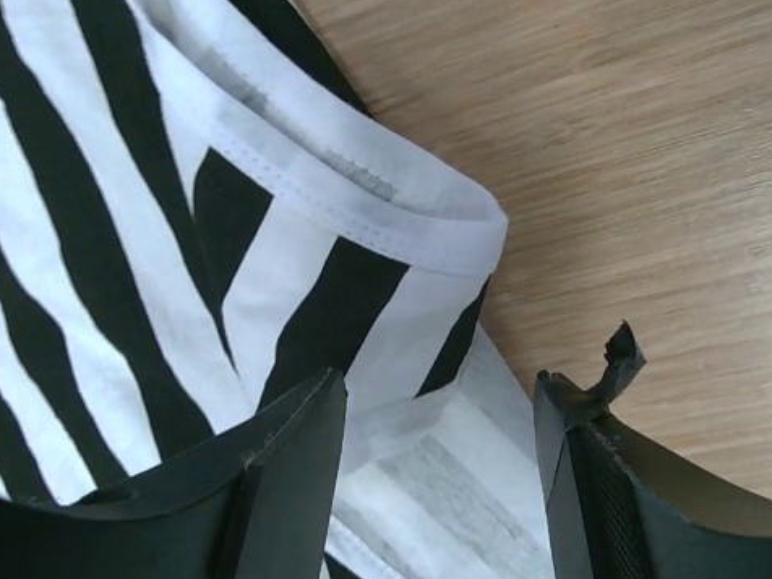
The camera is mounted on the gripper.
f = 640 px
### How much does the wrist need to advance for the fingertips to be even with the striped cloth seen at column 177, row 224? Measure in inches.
Approximately 2in

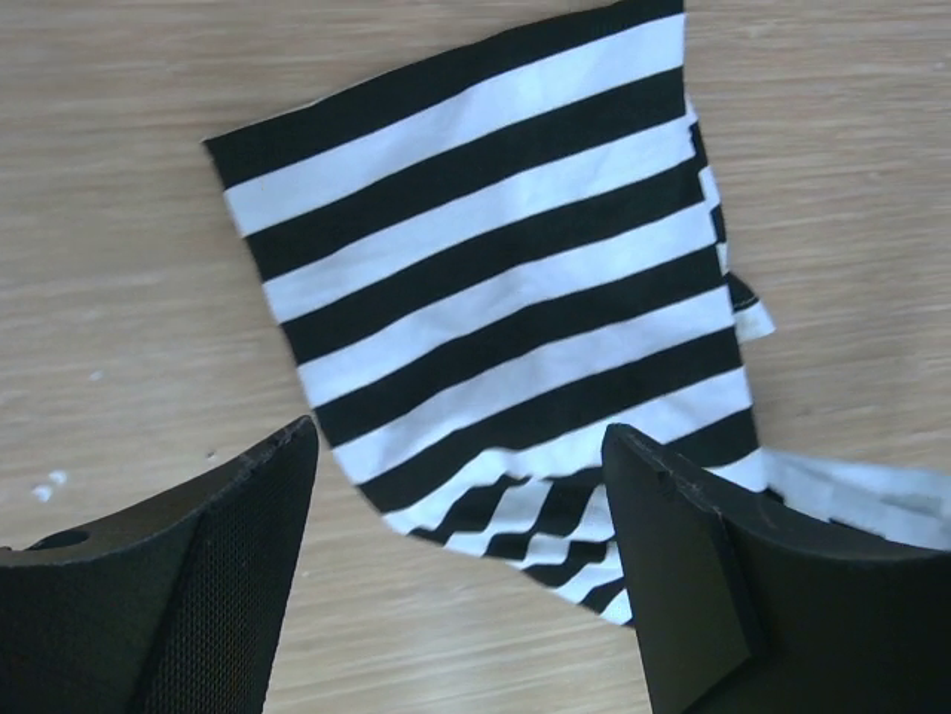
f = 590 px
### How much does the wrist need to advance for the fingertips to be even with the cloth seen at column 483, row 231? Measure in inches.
Approximately 5in

